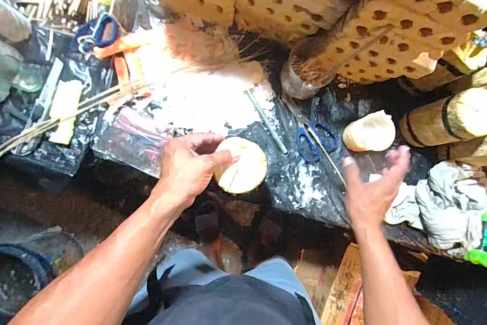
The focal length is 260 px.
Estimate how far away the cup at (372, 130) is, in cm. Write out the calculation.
Edge pixels: (343, 131), (395, 131)
Physical span ≈ 11.4 cm
Span in the image = 395 - 343 = 52 px
Distance from the camera = focal length × physical span / span in the image = 260 × 11.4 / 52 = 57.0 cm
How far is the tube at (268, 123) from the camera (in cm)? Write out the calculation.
Edge pixels: (246, 90), (286, 154)
Physical span ≈ 16.5 cm
Span in the image = √((286 - 246)² + (154 - 90)²) = 75 px
Distance from the camera = focal length × physical span / span in the image = 260 × 16.5 / 75 = 57.2 cm
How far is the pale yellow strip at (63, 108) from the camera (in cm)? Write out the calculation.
Edge pixels: (71, 80), (57, 143)
Physical span ≈ 12.6 cm
Span in the image = √((71 - 57)² + (143 - 80)²) = 65 px
Distance from the camera = focal length × physical span / span in the image = 260 × 12.6 / 65 = 50.4 cm
